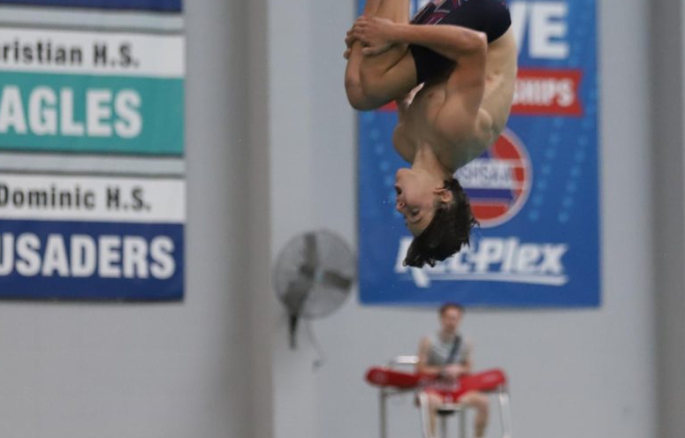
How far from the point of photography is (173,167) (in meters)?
19.2

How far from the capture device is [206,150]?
63.6 ft

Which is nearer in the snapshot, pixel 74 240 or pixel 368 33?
pixel 368 33

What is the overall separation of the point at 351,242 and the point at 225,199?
80 cm

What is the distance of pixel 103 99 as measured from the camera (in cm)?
1909

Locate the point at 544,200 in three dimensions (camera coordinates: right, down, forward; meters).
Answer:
(1.24, -0.11, 19.88)

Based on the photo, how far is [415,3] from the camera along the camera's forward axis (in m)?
19.8

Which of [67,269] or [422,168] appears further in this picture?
[67,269]

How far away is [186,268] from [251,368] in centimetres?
72

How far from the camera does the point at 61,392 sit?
18758 millimetres

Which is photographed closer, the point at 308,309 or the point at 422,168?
the point at 422,168

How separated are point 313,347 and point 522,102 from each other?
221 cm

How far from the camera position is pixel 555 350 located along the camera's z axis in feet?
65.5

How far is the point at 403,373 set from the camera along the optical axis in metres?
17.9

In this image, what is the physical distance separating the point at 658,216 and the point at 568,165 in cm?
80

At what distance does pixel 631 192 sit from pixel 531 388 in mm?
1511

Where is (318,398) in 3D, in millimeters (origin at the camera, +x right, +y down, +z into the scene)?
(-142, 1067, 19161)

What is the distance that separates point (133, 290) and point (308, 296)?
1.53 metres

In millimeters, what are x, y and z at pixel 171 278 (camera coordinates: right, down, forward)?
(-1017, 354, 19171)

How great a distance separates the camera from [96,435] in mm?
18802

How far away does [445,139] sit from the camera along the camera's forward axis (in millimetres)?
10050
